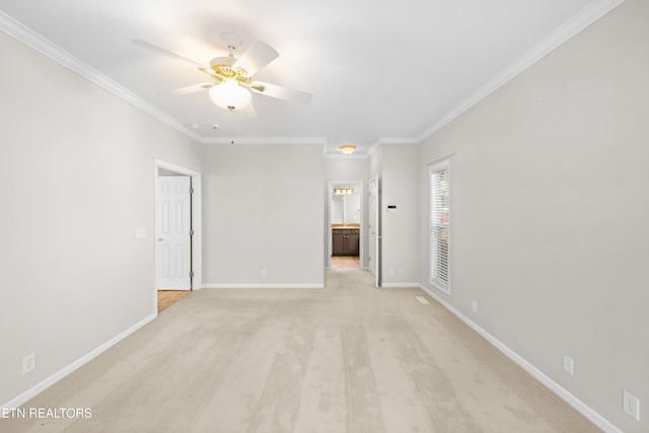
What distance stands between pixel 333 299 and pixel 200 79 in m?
3.48

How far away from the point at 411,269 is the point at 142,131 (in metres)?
4.64

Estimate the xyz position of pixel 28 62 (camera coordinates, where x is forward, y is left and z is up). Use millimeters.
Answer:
(2289, 2197, 1146)

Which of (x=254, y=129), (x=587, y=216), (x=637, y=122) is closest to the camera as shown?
(x=637, y=122)

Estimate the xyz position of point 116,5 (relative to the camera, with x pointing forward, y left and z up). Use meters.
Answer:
(1.94, 1.32, 1.33)

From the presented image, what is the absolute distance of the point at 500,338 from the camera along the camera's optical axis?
3.05 m

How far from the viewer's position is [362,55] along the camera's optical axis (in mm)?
2547

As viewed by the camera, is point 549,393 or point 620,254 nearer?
point 620,254

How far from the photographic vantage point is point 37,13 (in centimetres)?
204

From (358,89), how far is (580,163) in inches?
81.3

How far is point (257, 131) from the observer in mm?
4969

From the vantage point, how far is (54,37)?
231 centimetres

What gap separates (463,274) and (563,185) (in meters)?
1.85

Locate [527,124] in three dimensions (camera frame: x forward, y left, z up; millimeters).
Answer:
(2631, -1737, 788)

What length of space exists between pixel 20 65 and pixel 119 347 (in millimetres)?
2591

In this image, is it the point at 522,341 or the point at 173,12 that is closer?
the point at 173,12

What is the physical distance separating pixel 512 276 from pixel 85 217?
3.96m

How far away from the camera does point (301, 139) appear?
539 centimetres

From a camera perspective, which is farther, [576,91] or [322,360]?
[322,360]

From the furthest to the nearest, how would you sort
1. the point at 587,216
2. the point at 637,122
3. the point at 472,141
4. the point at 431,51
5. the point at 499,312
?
the point at 472,141 → the point at 499,312 → the point at 431,51 → the point at 587,216 → the point at 637,122

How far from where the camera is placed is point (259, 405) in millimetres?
2205

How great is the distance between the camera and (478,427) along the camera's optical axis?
6.45 ft

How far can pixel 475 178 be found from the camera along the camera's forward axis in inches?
140
